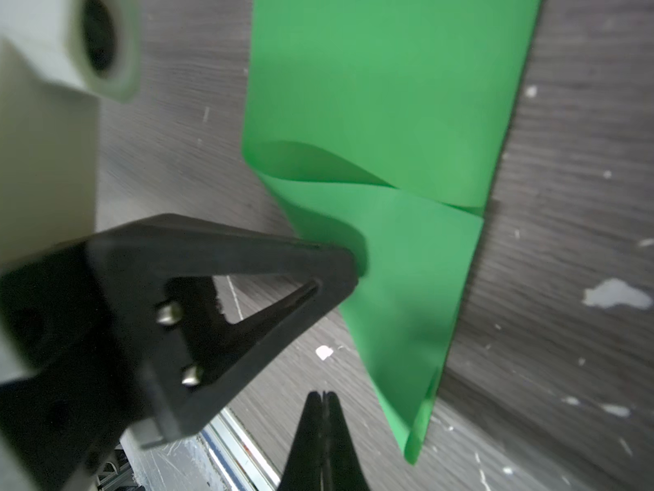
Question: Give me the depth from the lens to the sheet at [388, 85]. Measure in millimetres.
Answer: Roughly 86 millimetres from the viewpoint.

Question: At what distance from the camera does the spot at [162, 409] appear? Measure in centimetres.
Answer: It's roughly 8.6 centimetres from the lens.

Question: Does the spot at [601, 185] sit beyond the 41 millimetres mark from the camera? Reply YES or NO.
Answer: YES

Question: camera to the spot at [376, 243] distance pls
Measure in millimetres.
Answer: The depth is 100 millimetres.

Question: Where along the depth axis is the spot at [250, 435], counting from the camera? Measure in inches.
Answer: Roughly 8.1 inches from the viewpoint.

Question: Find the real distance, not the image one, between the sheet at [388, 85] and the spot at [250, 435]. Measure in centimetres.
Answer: ~22.9 centimetres

